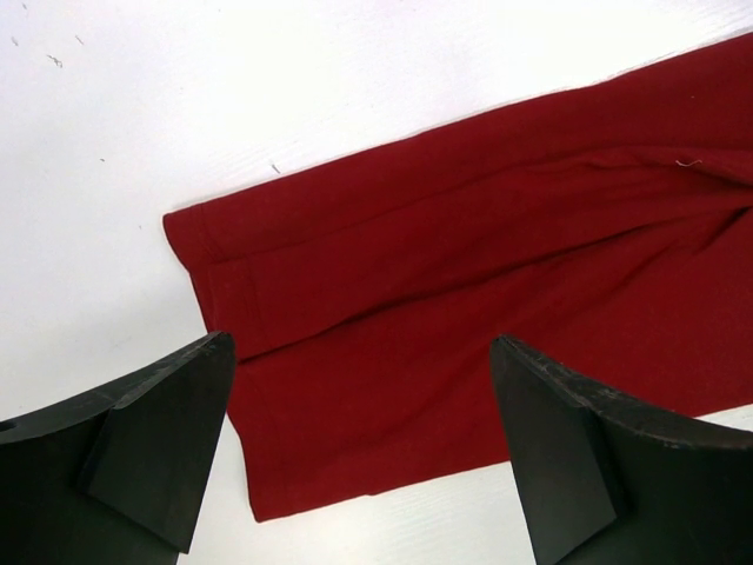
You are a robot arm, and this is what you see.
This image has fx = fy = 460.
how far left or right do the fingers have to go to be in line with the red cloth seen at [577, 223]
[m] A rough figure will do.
0.12 meters right
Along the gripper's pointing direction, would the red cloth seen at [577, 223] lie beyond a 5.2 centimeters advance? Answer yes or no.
yes
